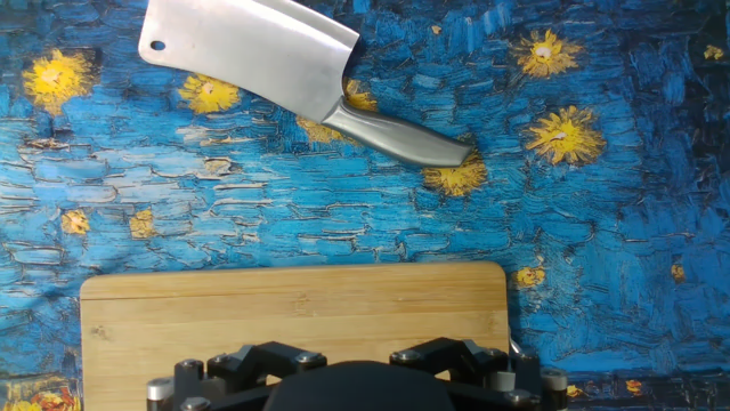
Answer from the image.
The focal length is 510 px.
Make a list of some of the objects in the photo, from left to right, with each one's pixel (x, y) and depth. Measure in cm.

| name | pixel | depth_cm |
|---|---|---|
| wooden cutting board | [136, 327] | 40.3 |
| metal cleaver | [286, 53] | 41.7 |

